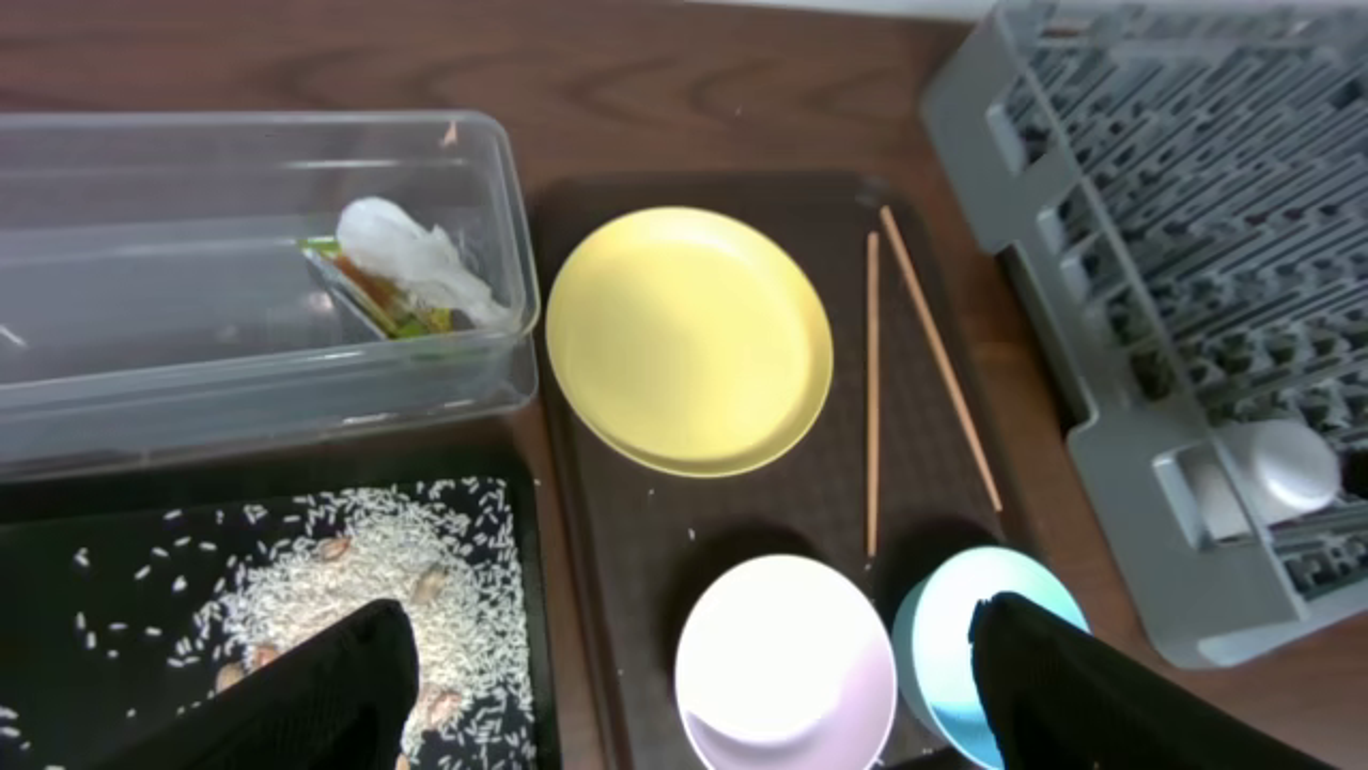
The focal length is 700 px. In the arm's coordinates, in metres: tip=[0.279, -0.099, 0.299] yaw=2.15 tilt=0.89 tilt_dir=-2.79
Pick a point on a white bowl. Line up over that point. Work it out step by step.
White bowl: pixel (785, 681)
Spot straight below the gripper: (530, 667)
Error right in the image: about 0.141 m
Error up in the image: about -0.005 m
Image right, in the arm's axes = (cos(yaw), sin(yaw)) = (cos(2.15), sin(2.15)) = (-0.547, 0.837)
Image up, in the arm's axes = (-sin(yaw), cos(yaw)) = (-0.837, -0.547)
Move = error right * image right + error up * image up = 0.141 * (-0.547, 0.837) + (-0.005) * (-0.837, -0.547) = (-0.073, 0.121) m
New position = tip + move = (0.279, -0.099) + (-0.073, 0.121) = (0.206, 0.022) m
Distance to move = sqrt((-0.073)^2 + 0.121^2) = 0.141 m
Lined up before moving (within 0.02 m)? 0.141 >= 0.02, so no
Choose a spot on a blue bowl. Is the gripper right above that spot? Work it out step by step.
Blue bowl: pixel (990, 570)
Spot straight below the gripper: (530, 667)
Error right in the image: about 0.263 m
Error up in the image: about 0.057 m
Image right, in the arm's axes = (cos(yaw), sin(yaw)) = (cos(2.15), sin(2.15)) = (-0.547, 0.837)
Image up, in the arm's axes = (-sin(yaw), cos(yaw)) = (-0.837, -0.547)
Move = error right * image right + error up * image up = 0.263 * (-0.547, 0.837) + 0.057 * (-0.837, -0.547) = (-0.192, 0.189) m
New position = tip + move = (0.279, -0.099) + (-0.192, 0.189) = (0.087, 0.090) m
Distance to move = sqrt((-0.192)^2 + 0.189^2) = 0.269 m
Lined up (within 0.02 m)? 0.269 >= 0.02, so no
